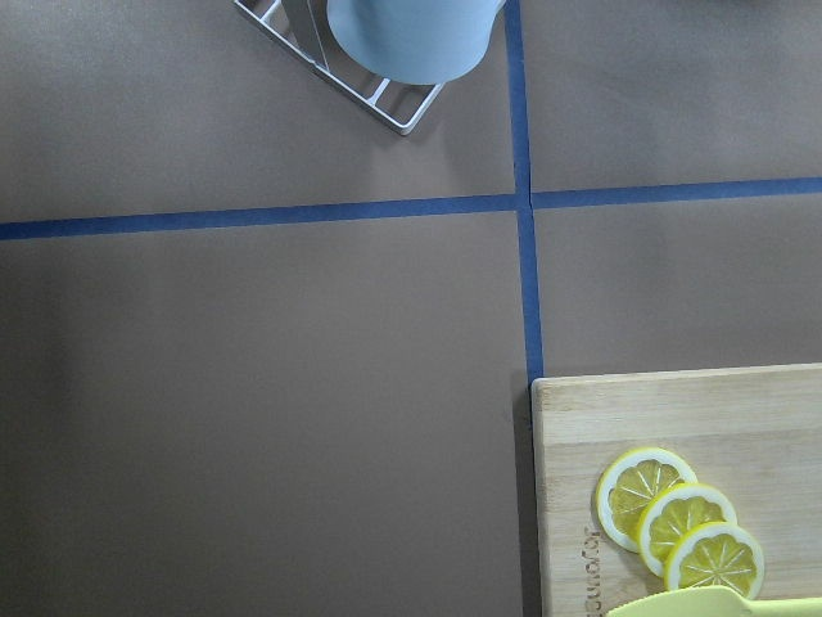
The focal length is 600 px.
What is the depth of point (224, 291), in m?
0.352
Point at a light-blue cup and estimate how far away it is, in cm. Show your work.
Position in the image: (409, 41)
Endpoints: (338, 42), (488, 42)
Size in pixels = 488 - 338 = 150 px
True size ≈ 6.5 cm
Distance from the camera = focal length * true size / size in pixels = 600 * 6.5 / 150 = 26.0 cm
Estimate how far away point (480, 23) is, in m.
0.248
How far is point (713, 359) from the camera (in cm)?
35.7
